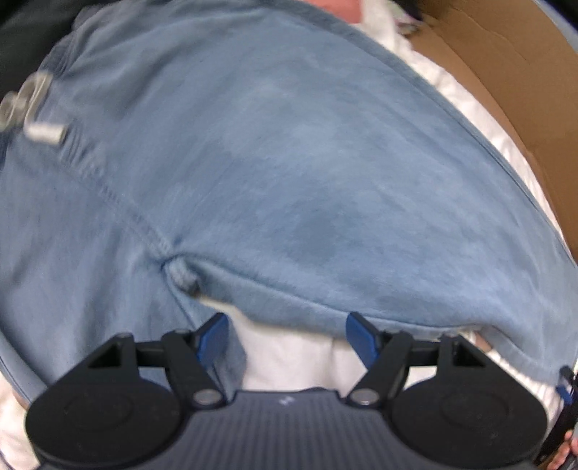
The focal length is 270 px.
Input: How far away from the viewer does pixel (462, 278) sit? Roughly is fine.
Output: Roughly 21 centimeters.
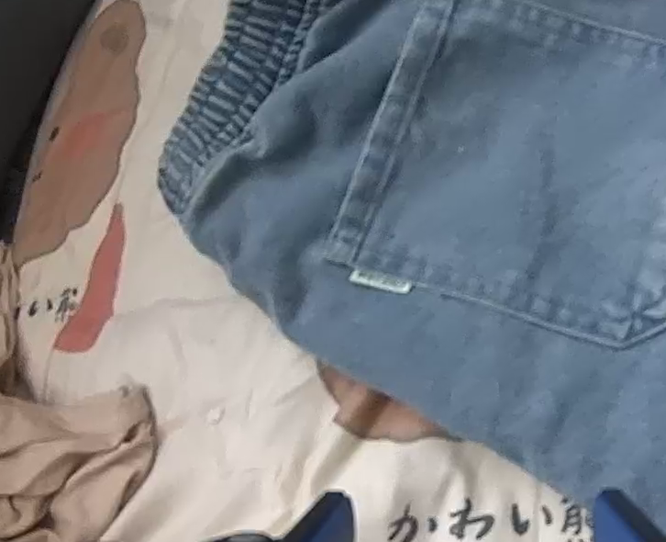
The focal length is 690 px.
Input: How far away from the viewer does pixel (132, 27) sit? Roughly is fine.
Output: Roughly 43 centimeters.
